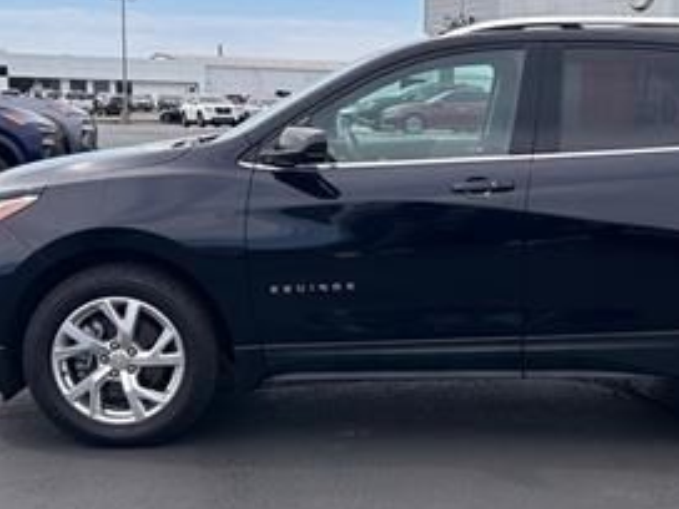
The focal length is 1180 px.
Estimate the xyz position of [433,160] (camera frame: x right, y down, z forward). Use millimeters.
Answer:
(389, -387, 4846)

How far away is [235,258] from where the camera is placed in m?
4.85

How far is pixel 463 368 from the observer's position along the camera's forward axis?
16.0ft

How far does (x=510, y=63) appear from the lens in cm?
493

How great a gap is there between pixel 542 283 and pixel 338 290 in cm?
84

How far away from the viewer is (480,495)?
4.46 m

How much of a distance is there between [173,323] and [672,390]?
8.34 feet

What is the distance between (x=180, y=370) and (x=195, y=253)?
19.7 inches

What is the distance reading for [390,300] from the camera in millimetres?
4838

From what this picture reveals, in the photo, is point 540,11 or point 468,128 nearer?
point 468,128

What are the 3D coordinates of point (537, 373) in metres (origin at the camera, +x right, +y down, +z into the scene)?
(0.84, 0.50, 4.90)

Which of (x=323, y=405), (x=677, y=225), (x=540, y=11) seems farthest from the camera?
(x=540, y=11)

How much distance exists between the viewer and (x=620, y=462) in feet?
15.6

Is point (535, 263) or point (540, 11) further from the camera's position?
point (540, 11)

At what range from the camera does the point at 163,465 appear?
15.9ft

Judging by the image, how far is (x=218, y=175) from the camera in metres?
4.91

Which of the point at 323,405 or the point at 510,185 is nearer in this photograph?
the point at 510,185

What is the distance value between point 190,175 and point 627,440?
2189 mm

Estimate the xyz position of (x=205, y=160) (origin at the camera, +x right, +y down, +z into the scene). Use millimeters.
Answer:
(-552, -390, 4965)

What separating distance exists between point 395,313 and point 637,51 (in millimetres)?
1516

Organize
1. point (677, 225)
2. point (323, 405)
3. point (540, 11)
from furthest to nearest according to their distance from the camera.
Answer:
point (540, 11) > point (323, 405) > point (677, 225)

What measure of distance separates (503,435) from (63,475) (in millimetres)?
1858

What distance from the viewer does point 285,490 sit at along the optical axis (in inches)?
179
